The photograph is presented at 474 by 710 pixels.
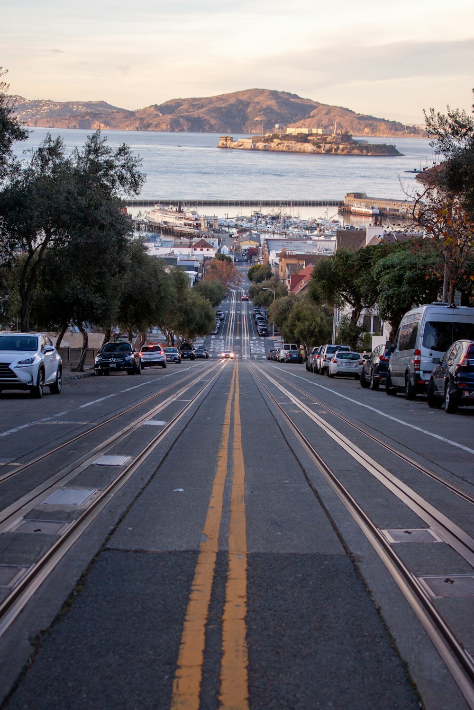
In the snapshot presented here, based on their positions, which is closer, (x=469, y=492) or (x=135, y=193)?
(x=469, y=492)

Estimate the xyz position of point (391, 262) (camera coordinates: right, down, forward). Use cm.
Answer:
(719, -430, 3412)

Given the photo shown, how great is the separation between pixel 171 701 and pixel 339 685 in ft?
2.69

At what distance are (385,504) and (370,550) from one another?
157 centimetres

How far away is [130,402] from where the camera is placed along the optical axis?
1709 centimetres

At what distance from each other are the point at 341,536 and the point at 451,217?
1921 cm

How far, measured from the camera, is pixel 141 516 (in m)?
6.48

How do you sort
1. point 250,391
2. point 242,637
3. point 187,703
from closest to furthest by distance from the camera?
point 187,703, point 242,637, point 250,391

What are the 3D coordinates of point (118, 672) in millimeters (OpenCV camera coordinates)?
(-584, 1572, 3617)

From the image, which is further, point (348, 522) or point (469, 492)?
point (469, 492)

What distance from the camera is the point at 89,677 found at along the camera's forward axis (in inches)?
141

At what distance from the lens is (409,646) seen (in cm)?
399

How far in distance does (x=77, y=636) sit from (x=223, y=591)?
1042 mm

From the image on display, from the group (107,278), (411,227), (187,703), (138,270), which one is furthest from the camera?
(138,270)

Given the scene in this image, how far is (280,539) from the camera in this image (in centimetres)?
589

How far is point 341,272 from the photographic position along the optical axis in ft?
159

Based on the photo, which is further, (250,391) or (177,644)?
(250,391)

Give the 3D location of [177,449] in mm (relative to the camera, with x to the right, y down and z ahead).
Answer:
(-827, 1315, 10188)

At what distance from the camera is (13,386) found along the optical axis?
1750 cm

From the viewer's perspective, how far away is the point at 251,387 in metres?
23.8

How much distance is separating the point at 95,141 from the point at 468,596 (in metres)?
26.6

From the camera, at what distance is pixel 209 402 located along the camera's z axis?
17.6 meters

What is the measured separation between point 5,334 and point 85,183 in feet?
33.7
